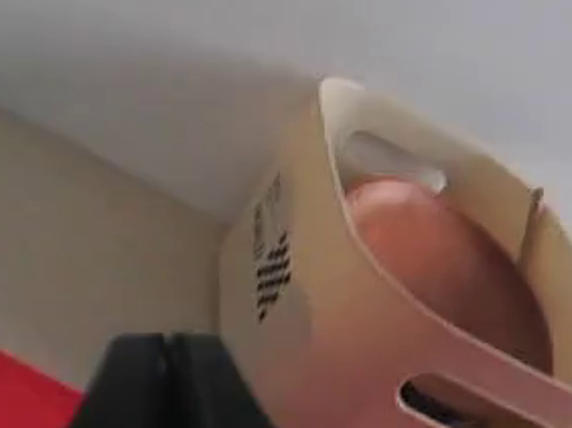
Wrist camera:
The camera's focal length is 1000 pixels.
[request] Looking at this photo, what's the depth of the surface at [248, 191]?
[reply] 68.1 centimetres.
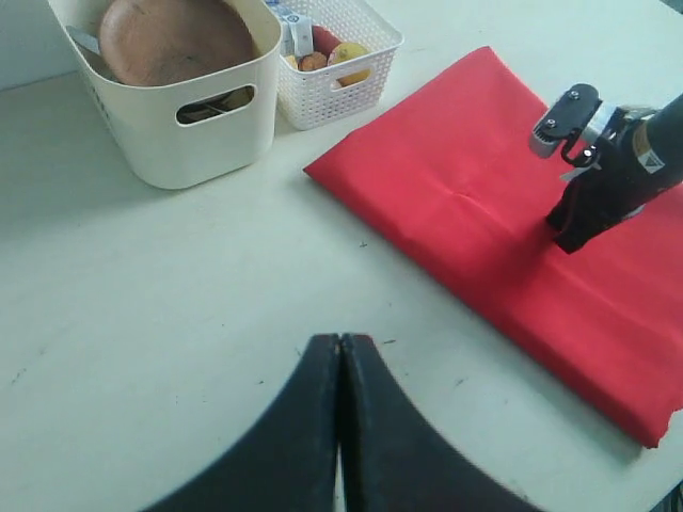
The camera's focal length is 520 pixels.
[request] Looking at this photo, what's the depth of the surface at [35, 182]?
[reply] 53.8 centimetres.
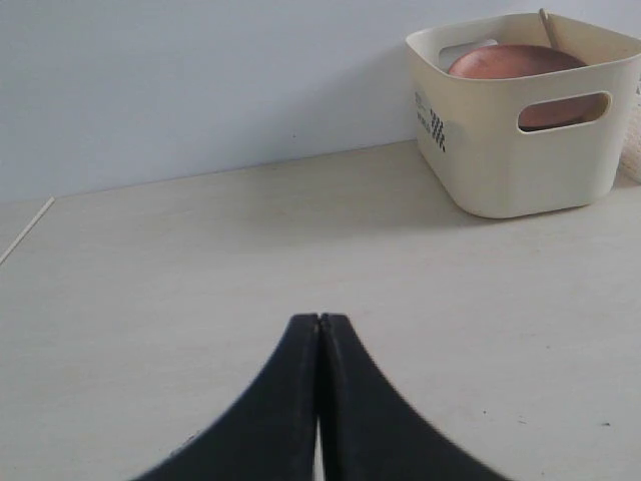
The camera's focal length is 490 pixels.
[request] Looking at this photo, what's the depth of the surface at [210, 147]?
[reply] 66.8 centimetres.
